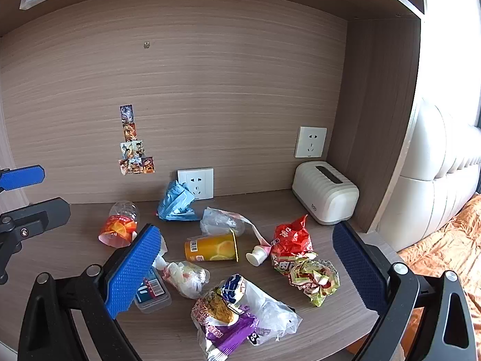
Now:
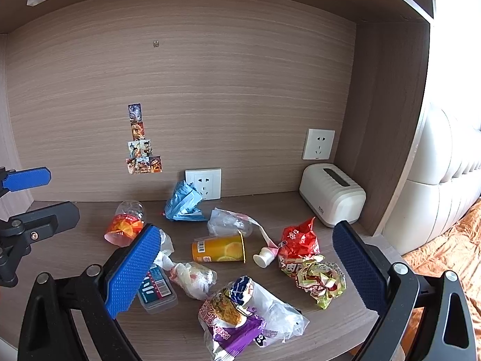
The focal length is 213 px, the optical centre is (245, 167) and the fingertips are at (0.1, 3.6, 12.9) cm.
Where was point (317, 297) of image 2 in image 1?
[311, 295]
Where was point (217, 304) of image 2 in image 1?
[209, 302]
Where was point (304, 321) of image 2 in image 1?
[298, 319]
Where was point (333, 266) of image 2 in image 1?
[326, 263]
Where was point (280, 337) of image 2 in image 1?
[273, 335]
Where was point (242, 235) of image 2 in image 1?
[234, 234]
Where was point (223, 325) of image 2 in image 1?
[215, 324]
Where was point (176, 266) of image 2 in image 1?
[169, 266]
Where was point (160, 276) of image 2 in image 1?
[153, 276]
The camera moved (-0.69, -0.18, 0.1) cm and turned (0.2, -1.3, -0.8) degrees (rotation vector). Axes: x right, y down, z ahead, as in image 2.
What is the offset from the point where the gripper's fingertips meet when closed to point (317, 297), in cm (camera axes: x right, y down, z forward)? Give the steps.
Match in image 1: (311, 295)
Lens distortion: too large to triangulate
Depth by eye ≈ 26.7 cm
Right of the camera ≈ 11.0 cm
Down from the camera ≈ 20.0 cm
Offset = (right, down, depth) - fingertips = (11.0, 20.0, 26.7) - (0.1, 3.6, 12.9) = (10.9, 16.4, 13.8) cm
Between the fingers? no
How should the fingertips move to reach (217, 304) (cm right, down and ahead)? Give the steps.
Match in image 1: (209, 302)
Lens distortion: too large to triangulate
Depth by eye ≈ 21.1 cm
Right of the camera ≈ -3.4 cm
Down from the camera ≈ 16.2 cm
Offset = (right, down, depth) - fingertips = (-3.4, 16.2, 21.1) - (0.1, 3.6, 12.9) = (-3.5, 12.6, 8.2) cm
Between the fingers? no
